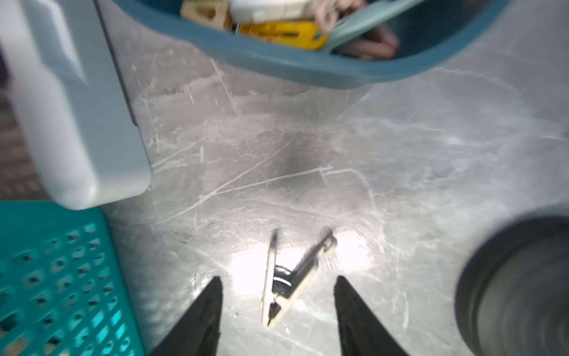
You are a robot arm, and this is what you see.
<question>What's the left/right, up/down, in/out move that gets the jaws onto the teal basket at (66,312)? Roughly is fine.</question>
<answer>Move 118mm to the left, 25mm down and 3mm forward.</answer>
